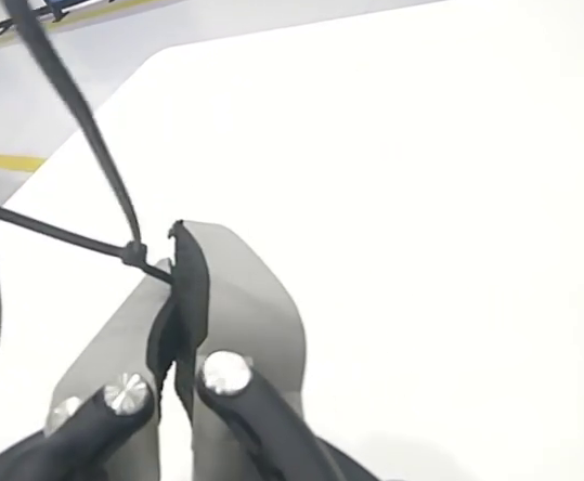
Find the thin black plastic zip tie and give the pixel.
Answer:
(76, 102)

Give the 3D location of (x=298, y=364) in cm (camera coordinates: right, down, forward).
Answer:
(0.1, 2.3, 9.3)

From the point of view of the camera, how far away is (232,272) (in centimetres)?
10.3

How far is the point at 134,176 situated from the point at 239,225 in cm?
15.6

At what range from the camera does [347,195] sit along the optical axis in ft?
1.11

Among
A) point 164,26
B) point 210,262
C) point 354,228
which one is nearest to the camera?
point 210,262

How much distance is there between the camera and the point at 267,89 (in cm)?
46.6

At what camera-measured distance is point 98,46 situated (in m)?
2.60

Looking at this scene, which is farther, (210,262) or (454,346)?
(454,346)

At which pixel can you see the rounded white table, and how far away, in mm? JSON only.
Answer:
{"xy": [515, 153], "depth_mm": 314}

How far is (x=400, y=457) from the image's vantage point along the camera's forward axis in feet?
0.72

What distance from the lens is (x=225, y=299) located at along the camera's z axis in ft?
0.32

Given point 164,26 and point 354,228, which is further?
point 164,26

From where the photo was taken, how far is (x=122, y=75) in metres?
2.22

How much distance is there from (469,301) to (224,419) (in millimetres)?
205

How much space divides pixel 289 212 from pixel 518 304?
14.7 cm

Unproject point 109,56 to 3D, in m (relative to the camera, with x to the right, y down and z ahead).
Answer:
(-0.939, -0.954, 2.447)

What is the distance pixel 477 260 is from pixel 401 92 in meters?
0.16

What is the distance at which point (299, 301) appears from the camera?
0.29m
